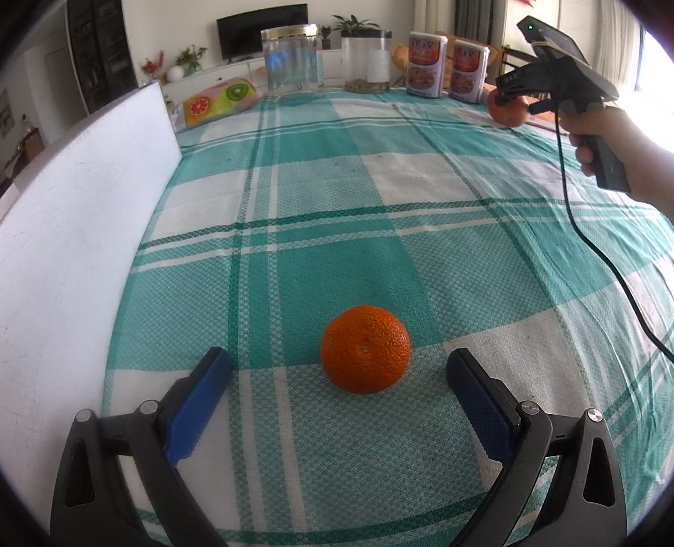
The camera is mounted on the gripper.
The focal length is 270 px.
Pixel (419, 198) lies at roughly 18.0 centimetres from the camera.
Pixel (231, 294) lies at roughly 13.4 centimetres from the camera.
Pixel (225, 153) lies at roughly 23.9 centimetres from the camera.
